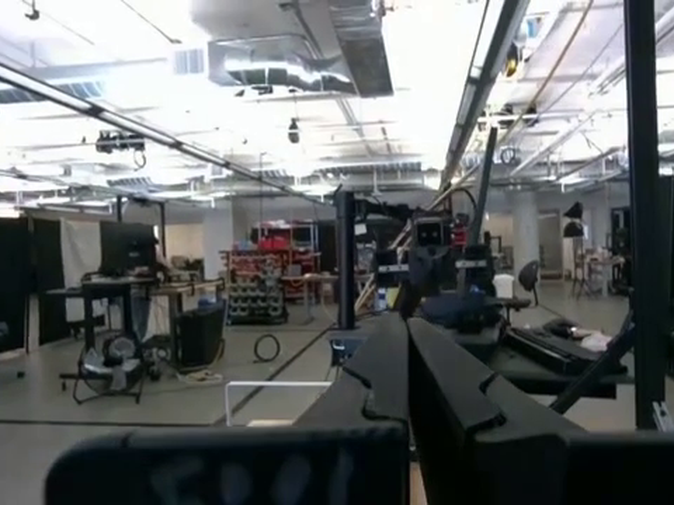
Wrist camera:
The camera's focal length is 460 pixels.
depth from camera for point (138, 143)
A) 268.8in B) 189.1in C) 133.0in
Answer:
B
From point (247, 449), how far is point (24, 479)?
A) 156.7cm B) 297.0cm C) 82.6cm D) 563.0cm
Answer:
B
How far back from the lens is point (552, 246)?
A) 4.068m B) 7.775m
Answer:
A
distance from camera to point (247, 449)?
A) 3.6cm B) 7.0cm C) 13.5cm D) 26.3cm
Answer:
A
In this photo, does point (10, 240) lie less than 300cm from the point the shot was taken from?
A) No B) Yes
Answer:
A
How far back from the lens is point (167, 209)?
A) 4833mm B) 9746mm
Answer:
A
